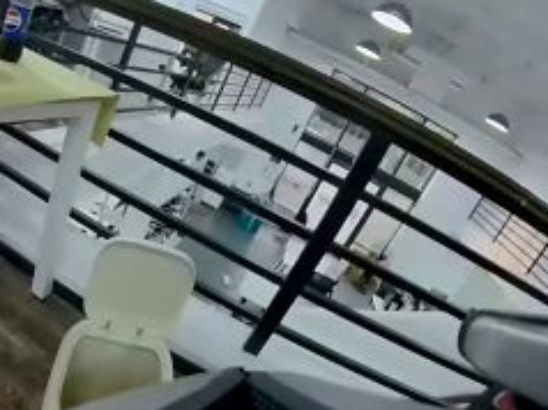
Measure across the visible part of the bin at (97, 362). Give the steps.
Actual size ~ 19.5 cm
Edge pixels: (76, 322), (168, 345)
Size in pixels = sqrt((168 - 76)**2 + (345 - 322)**2) = 95 px
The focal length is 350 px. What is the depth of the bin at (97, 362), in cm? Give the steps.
Distance = focal length * actual size / size in pixels = 350 * 19.5 / 95 = 71.8 cm
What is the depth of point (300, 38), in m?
6.713
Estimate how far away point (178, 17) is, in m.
0.888
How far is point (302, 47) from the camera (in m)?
6.670
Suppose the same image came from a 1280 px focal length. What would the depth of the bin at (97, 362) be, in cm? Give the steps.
Distance = focal length * actual size / size in pixels = 1280 * 19.5 / 95 = 262.7 cm
